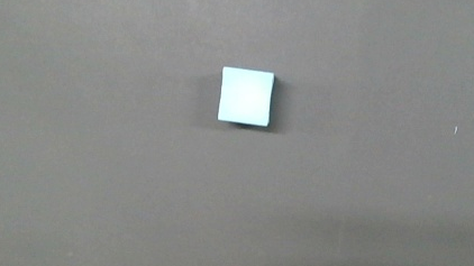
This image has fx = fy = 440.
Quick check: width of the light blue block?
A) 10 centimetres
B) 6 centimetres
B)
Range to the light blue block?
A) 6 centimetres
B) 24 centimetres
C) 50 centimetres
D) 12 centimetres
C)
